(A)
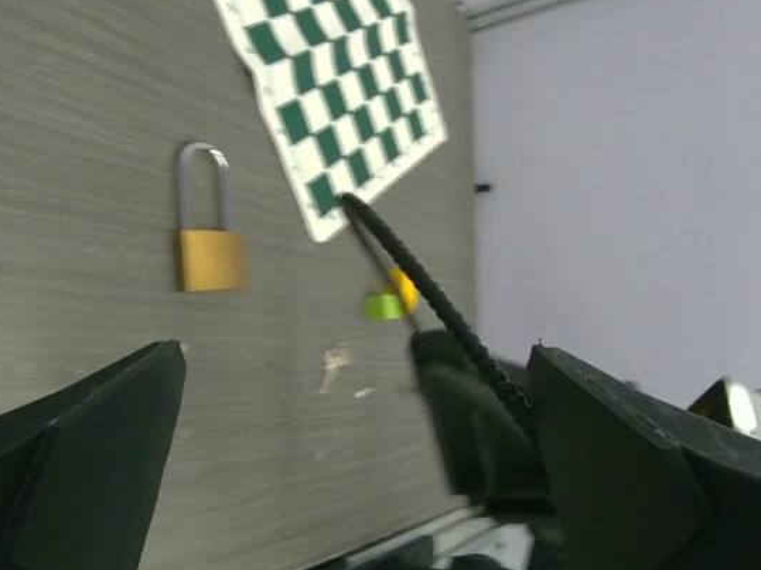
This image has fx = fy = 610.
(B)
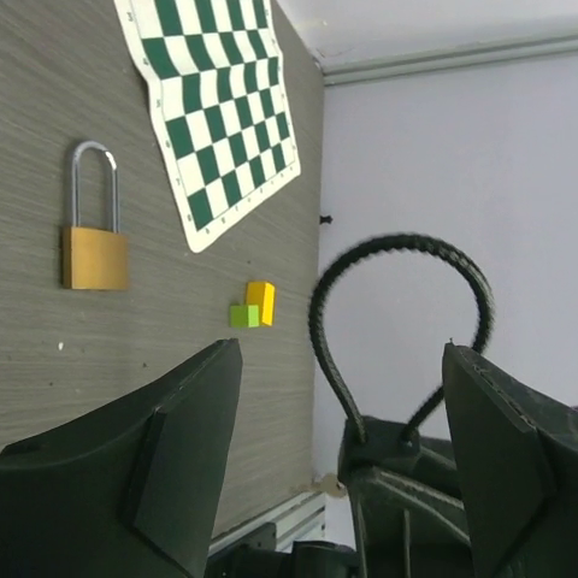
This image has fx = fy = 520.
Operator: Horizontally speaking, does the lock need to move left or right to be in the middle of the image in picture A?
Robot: right
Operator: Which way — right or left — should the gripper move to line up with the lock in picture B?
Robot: left
